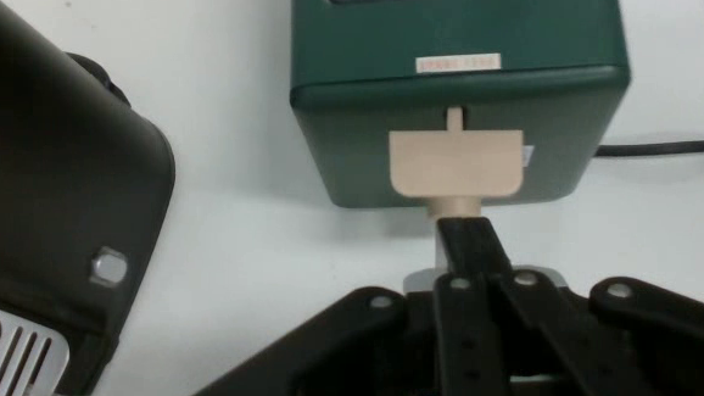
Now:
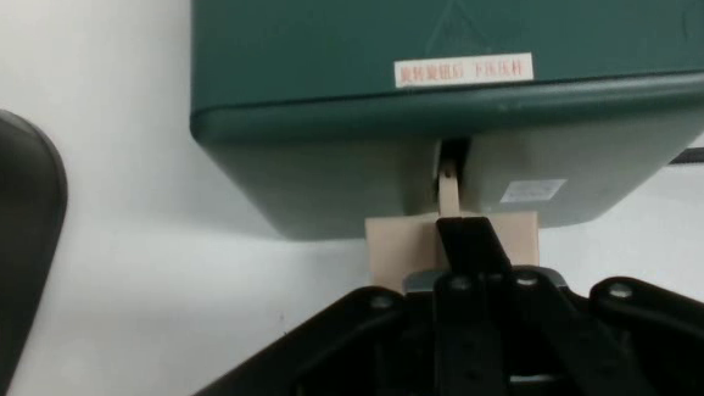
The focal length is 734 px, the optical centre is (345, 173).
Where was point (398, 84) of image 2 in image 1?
[418, 71]
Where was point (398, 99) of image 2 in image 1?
[419, 80]
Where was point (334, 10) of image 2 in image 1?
[380, 27]
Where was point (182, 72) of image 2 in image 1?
[260, 86]
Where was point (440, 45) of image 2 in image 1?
[444, 48]
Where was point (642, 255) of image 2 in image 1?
[606, 223]
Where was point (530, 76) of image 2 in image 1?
[498, 66]
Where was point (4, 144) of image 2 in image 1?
[138, 131]
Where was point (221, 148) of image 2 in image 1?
[308, 111]
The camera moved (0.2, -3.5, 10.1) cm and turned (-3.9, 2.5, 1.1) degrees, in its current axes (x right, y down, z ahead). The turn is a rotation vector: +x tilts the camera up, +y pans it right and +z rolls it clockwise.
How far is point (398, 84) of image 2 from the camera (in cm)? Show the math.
Same point in image 1: (418, 71)
Lens distortion: small
Without the rotation = (418, 71) rotated by (3.9, -2.5, -1.1) degrees = (384, 19)
Shift in y = 19 - 84 = -65 px
Pixels from centre = 19 - 173 = -154 px
Depth = (focal length · move down - pixels from centre · move ahead) / shift = (734 · (-3.5) - (-154) · 10.1) / (-65) = (-2569 - (-1555.4)) / (-65) = -1013.6 / (-65) = 15.6 cm
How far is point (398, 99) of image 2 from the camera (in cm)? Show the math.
Same point in image 1: (419, 80)
Lens distortion: small
Without the rotation = (419, 80) rotated by (3.9, -2.5, -1.1) degrees = (385, 28)
Shift in y = 28 - 99 = -71 px
Pixels from centre = 28 - 173 = -145 px
Depth = (focal length · move down - pixels from centre · move ahead) / shift = (734 · (-3.5) - (-145) · 10.1) / (-71) = (-2569 - (-1464.5)) / (-71) = -1104.5 / (-71) = 15.6 cm
